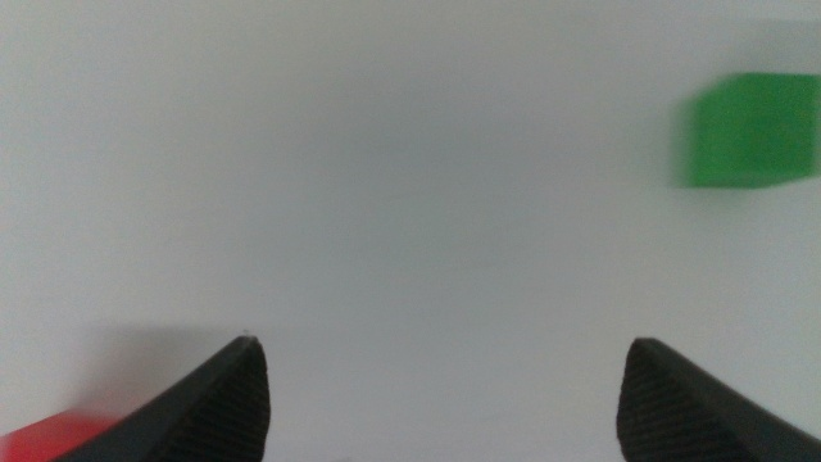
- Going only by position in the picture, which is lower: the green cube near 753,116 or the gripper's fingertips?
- The gripper's fingertips
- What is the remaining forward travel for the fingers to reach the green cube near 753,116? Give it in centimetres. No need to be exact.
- 19 cm
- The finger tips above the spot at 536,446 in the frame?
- Yes
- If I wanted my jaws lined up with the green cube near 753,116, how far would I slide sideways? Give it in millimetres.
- Right by 160 mm
